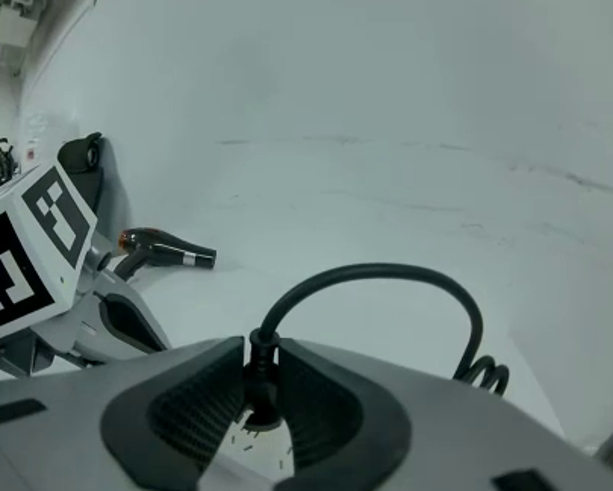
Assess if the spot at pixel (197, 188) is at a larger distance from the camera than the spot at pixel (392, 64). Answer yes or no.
Yes

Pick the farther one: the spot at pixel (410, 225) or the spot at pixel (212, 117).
The spot at pixel (212, 117) is farther.

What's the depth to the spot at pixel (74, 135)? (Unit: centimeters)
Estimated at 78.0 cm.

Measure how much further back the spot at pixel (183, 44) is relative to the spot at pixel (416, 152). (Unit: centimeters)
That's about 8.6 cm.

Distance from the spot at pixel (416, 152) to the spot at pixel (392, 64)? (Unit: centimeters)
17.0 cm

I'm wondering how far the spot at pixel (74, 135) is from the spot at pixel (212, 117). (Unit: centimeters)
approx 109.2 cm

